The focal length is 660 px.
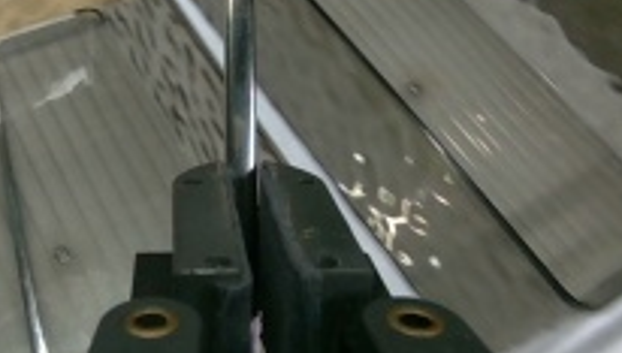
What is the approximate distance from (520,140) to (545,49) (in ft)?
0.184

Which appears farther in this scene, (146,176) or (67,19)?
(67,19)

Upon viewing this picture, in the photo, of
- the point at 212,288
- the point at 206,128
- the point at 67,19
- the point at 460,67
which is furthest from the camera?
the point at 460,67

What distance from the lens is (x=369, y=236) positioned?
1.026 ft

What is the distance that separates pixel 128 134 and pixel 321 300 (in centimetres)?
25.1

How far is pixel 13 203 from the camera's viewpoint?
0.892ft

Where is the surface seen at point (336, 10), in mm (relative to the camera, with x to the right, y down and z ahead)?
(13, -96, 385)

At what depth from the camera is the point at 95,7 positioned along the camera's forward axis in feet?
1.096

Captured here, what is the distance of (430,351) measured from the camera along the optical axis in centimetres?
6.7

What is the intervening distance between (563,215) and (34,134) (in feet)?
0.853

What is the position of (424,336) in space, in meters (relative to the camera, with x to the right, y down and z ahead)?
(0.011, 0.016, 0.069)

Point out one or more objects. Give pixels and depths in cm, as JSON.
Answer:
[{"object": "chopstick", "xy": [240, 22], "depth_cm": 9.3}]

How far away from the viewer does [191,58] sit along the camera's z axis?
0.855 feet

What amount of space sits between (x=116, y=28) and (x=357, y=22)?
5.46 inches

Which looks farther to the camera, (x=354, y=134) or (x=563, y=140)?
(x=563, y=140)

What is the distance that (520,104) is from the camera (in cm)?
37.8

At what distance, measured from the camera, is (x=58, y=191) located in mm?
282

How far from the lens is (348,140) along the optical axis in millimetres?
296
